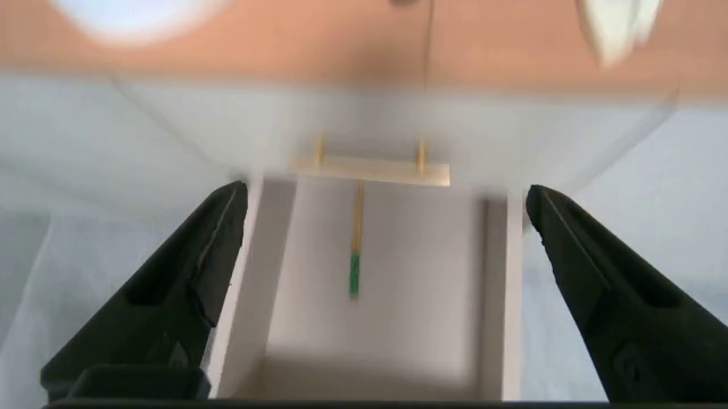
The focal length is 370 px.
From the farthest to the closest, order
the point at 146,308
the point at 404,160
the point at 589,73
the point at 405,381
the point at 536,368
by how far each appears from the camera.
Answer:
1. the point at 536,368
2. the point at 405,381
3. the point at 404,160
4. the point at 589,73
5. the point at 146,308

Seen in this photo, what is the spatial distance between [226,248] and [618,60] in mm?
223

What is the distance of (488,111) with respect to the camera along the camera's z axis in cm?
24.6

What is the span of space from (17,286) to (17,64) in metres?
1.11

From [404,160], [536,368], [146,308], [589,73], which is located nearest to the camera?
[146,308]

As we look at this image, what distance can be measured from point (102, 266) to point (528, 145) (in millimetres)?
1169

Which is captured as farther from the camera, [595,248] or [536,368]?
[536,368]

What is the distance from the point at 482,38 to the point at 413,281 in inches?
15.65

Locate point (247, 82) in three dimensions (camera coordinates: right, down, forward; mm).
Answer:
(-71, -75, 230)

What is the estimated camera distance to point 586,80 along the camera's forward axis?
0.20 meters

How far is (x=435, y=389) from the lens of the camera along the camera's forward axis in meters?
0.52

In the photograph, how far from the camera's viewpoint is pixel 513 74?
8.21 inches

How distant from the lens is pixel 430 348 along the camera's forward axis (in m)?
0.53

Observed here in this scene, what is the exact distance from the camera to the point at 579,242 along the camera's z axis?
9.5cm

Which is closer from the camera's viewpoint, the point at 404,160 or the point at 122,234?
the point at 404,160

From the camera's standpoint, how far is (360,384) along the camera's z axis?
1.745 ft

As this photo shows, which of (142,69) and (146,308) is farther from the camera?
(142,69)

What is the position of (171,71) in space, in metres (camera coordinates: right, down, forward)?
(-0.119, -0.083, 0.231)

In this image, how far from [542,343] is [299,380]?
58.6cm

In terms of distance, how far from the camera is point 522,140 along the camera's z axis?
28.0 cm

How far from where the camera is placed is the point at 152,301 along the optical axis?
7.6 cm

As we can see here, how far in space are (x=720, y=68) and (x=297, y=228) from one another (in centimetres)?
51.2

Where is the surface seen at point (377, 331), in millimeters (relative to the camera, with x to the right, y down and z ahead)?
(22, 187, 543)
